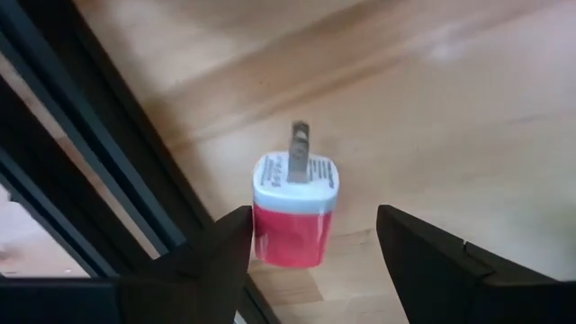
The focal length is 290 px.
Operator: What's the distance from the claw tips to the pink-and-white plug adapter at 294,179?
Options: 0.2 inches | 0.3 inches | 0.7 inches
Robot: 0.7 inches
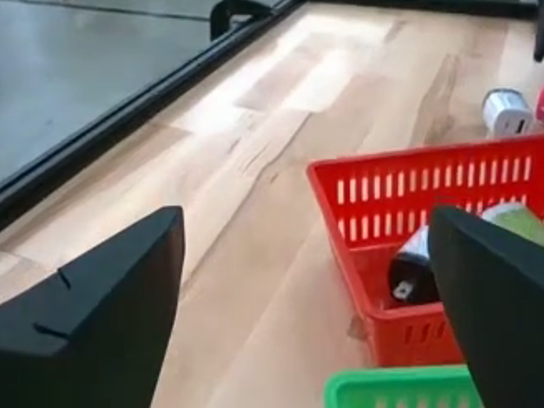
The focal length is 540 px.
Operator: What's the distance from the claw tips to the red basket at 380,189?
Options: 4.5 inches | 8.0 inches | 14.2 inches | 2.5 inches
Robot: 8.0 inches
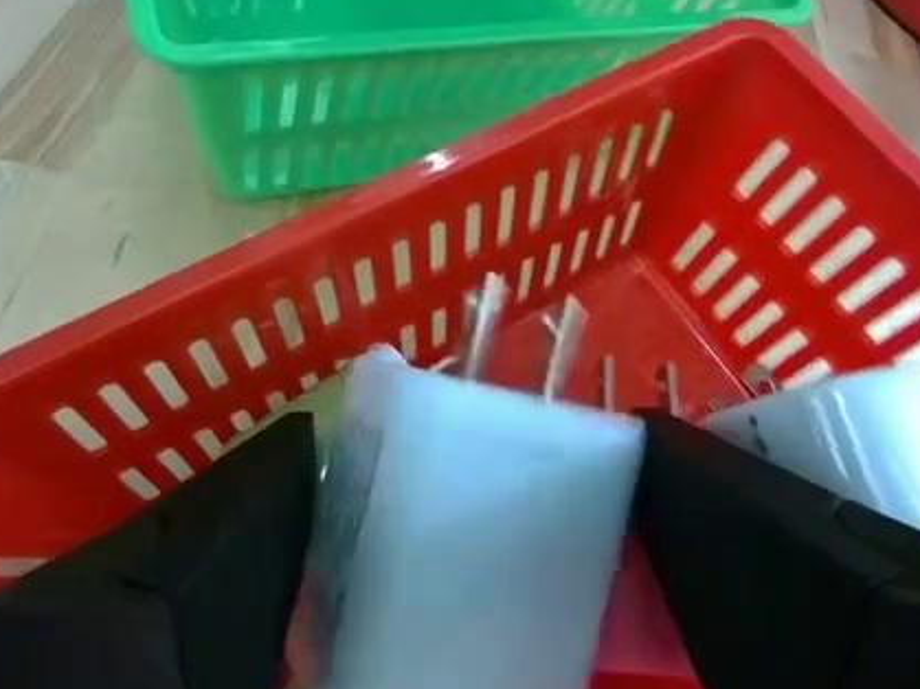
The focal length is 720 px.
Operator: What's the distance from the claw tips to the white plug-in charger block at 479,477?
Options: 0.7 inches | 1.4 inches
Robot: 0.7 inches
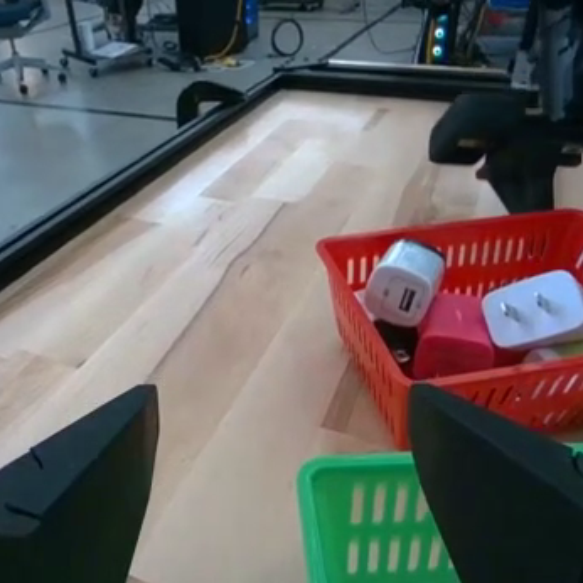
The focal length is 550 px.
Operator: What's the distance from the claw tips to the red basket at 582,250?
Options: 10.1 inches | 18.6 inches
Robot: 10.1 inches
